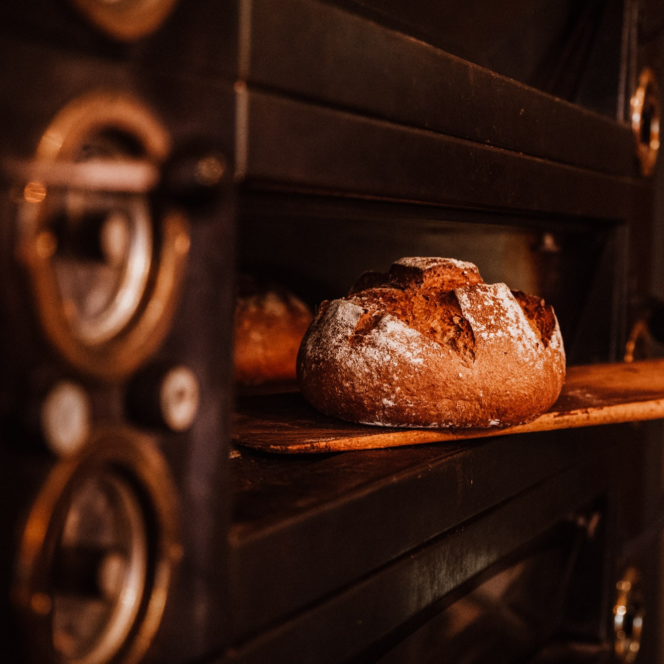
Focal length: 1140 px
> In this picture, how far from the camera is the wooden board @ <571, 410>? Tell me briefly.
Roughly 98.4 cm.
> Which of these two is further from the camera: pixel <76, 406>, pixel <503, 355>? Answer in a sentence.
Pixel <503, 355>, it's more distant.
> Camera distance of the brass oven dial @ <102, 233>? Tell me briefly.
Approximately 60.2 cm.
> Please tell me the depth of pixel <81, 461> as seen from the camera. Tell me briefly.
60.5 cm, roughly.
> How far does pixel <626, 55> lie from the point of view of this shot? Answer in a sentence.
It's about 125.4 cm away.
